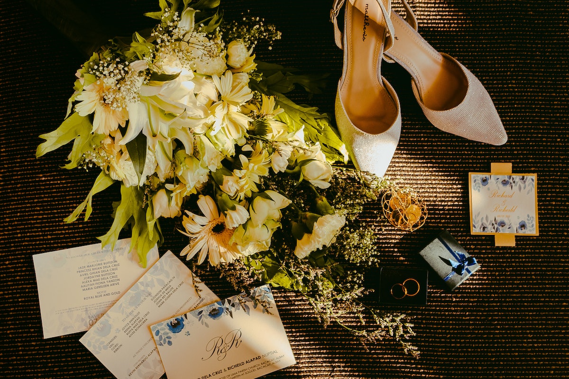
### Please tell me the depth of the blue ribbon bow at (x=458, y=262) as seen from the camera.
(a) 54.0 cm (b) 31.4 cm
(a) 54.0 cm

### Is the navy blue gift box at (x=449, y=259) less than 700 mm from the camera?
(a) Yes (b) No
(a) Yes

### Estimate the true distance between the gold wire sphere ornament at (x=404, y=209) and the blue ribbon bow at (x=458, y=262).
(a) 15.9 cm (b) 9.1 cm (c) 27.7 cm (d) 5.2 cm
(b) 9.1 cm

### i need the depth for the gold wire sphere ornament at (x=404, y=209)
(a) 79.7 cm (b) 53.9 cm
(b) 53.9 cm

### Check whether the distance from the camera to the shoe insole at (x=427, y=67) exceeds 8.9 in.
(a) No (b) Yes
(b) Yes

